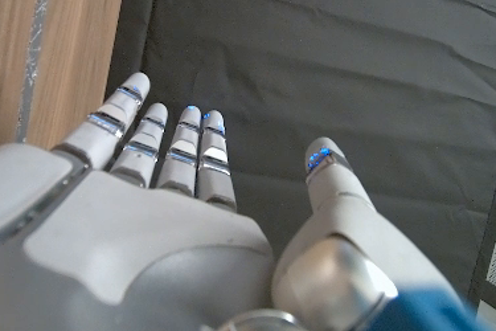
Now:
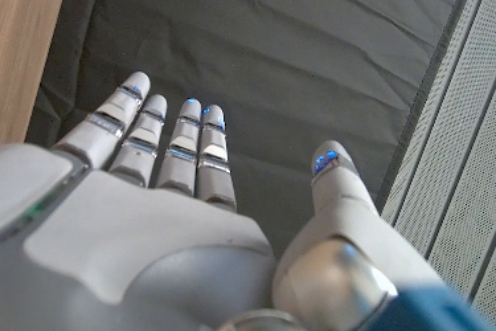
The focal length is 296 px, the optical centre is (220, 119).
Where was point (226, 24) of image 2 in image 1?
[286, 40]
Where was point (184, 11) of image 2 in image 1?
[239, 33]
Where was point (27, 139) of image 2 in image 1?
hidden
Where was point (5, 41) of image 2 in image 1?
[65, 92]
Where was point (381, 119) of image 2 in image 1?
[481, 123]
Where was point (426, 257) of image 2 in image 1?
out of view
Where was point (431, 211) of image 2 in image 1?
out of view
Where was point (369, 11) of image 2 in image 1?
out of view
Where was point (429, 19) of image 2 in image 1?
out of view
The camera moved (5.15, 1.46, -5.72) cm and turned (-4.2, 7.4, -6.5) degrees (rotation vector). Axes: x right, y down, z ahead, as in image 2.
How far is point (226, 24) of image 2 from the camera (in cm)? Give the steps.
In image 1: (286, 40)
Lens distortion: small, but non-square pixels can throw off triangulation
Estimated depth ≈ 57.7 cm
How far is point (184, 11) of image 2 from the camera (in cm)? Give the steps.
In image 1: (239, 33)
Lens distortion: small, but non-square pixels can throw off triangulation
Estimated depth ≈ 55.3 cm
